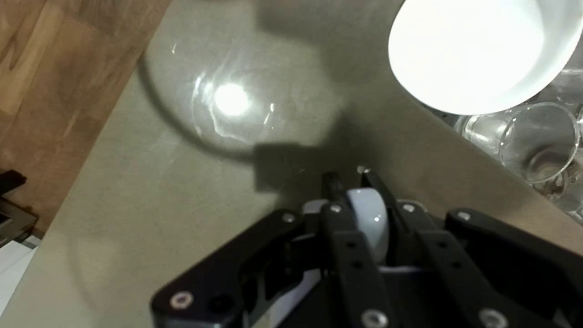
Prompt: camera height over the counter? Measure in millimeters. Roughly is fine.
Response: 179 millimetres

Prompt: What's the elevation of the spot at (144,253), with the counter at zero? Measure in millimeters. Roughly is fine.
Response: 0 millimetres

